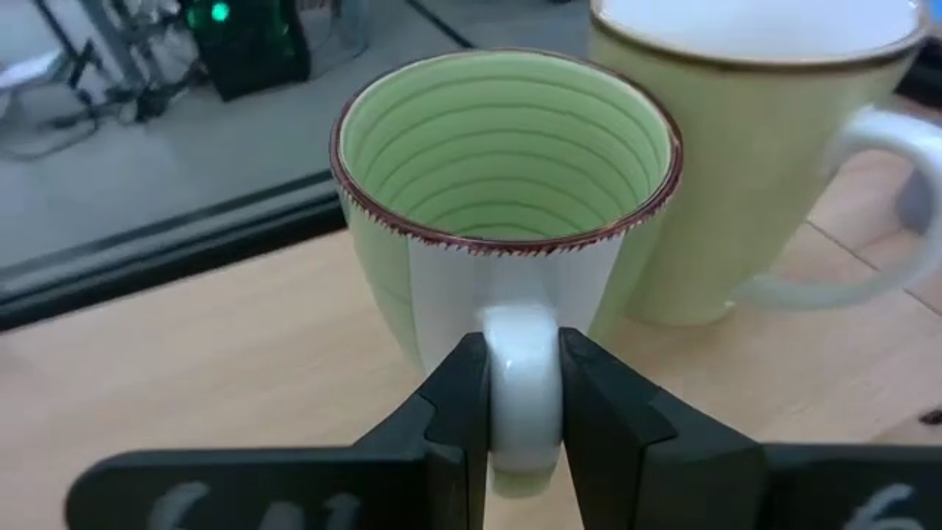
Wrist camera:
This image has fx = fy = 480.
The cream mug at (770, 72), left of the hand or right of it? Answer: right
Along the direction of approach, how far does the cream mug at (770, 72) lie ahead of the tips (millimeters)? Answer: 41
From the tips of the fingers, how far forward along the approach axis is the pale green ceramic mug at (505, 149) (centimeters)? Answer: 6.9
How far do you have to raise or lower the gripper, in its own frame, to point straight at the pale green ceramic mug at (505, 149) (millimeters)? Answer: 39 up
